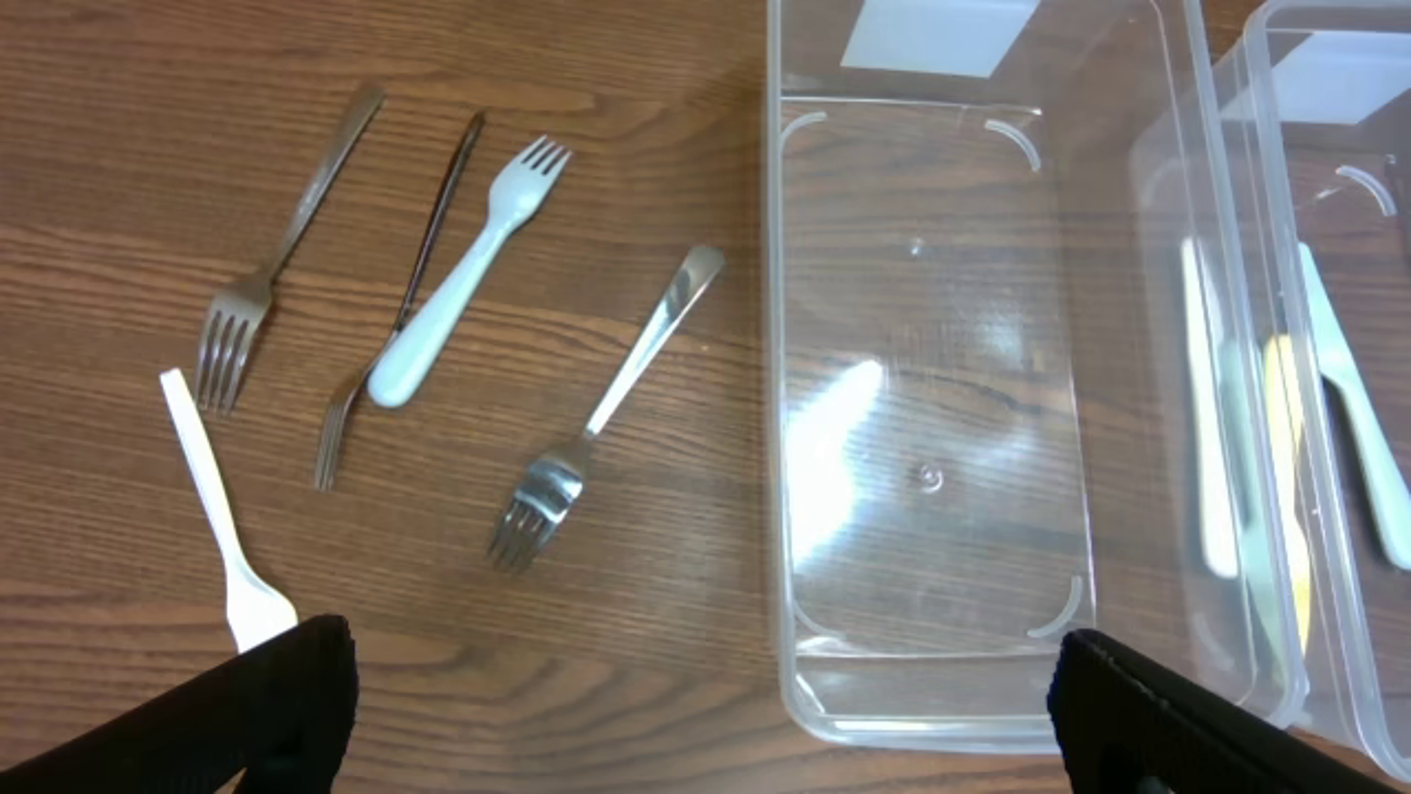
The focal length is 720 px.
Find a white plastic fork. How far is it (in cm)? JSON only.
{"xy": [521, 186], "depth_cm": 35.9}
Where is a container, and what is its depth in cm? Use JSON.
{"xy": [1026, 488], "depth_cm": 35.5}
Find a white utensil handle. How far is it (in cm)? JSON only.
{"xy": [404, 365], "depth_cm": 33.7}
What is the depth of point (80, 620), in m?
0.310
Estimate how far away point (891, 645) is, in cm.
33.4
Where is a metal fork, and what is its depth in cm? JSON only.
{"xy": [552, 486], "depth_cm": 33.5}
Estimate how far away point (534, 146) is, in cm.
36.9
